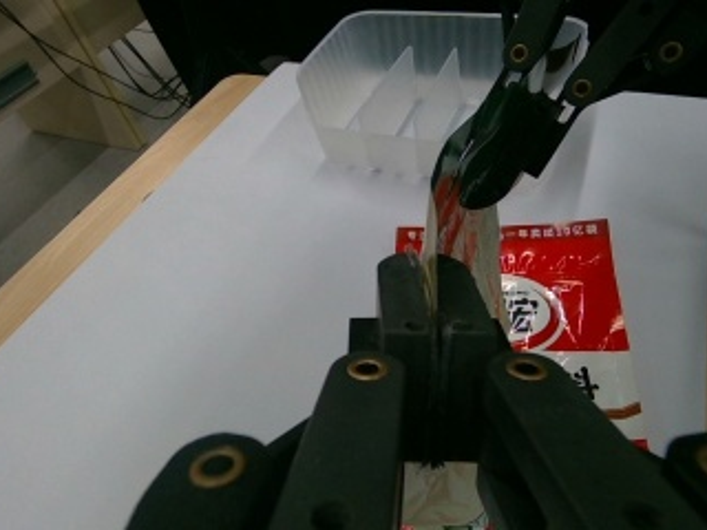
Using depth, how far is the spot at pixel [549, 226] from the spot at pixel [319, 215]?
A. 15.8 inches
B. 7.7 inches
B
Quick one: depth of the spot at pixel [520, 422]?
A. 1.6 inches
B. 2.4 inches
B
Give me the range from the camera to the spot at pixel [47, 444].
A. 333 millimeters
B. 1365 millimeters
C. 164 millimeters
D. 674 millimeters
A
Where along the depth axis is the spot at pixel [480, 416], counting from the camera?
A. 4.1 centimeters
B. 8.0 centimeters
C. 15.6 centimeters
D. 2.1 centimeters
B
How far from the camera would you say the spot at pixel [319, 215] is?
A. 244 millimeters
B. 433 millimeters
B
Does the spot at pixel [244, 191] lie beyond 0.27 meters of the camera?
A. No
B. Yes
B
